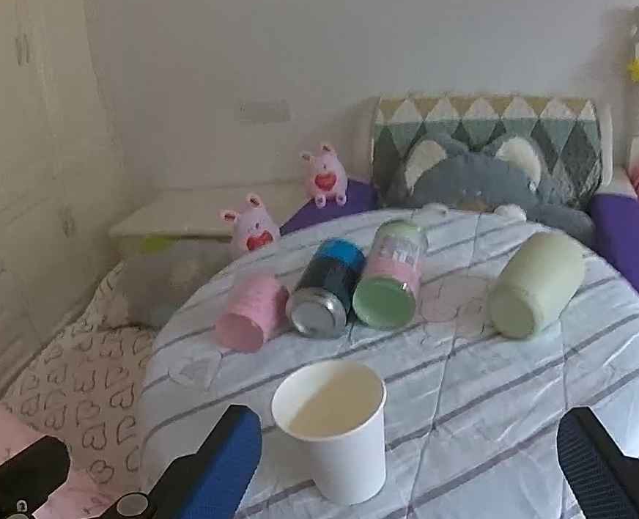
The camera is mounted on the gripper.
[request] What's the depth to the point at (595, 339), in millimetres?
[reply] 371 millimetres
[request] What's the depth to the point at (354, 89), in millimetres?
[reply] 1454 millimetres
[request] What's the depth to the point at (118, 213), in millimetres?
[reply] 2139 millimetres
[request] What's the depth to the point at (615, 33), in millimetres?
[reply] 999 millimetres
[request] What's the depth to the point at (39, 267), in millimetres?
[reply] 1740 millimetres
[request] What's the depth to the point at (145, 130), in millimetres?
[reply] 1916 millimetres
